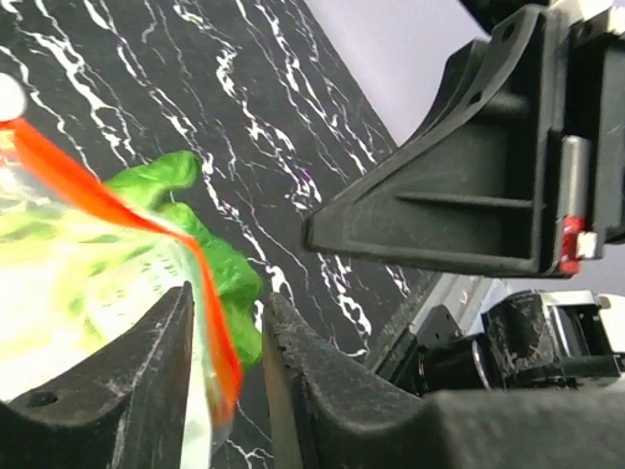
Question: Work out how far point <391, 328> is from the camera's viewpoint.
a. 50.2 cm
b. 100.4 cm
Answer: a. 50.2 cm

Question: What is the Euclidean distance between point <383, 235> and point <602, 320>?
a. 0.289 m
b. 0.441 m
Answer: a. 0.289 m

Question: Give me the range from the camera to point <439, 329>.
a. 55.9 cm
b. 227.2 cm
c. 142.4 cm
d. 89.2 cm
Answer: a. 55.9 cm

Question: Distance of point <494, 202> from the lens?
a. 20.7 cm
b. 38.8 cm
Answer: a. 20.7 cm

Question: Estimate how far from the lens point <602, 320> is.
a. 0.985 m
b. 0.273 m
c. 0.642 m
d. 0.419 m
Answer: d. 0.419 m

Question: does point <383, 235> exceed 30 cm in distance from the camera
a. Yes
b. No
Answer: b. No

